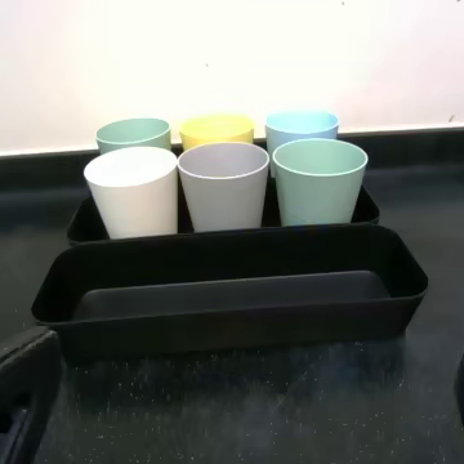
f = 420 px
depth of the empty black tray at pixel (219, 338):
278 mm
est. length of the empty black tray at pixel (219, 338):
272 mm
